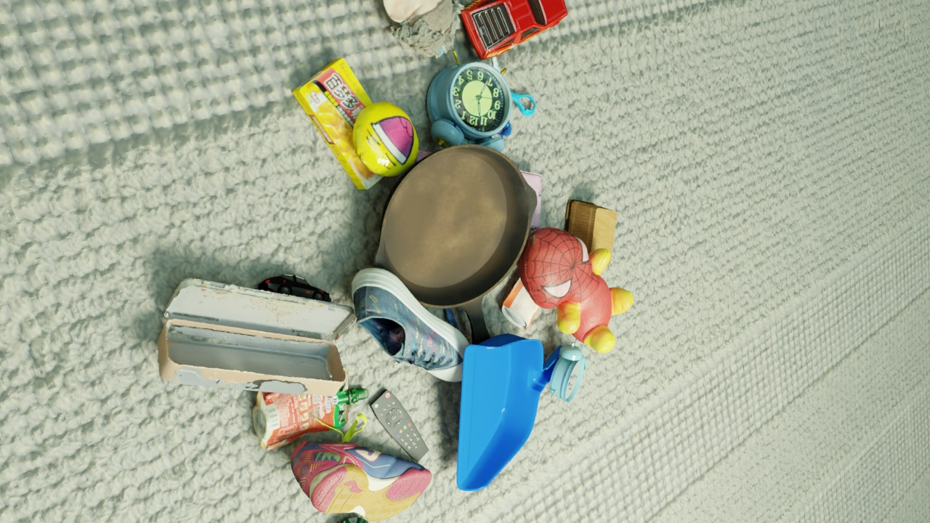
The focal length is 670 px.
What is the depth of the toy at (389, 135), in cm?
84.6
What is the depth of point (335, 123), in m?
0.84
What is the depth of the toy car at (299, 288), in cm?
82.6
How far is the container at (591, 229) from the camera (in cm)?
109.2
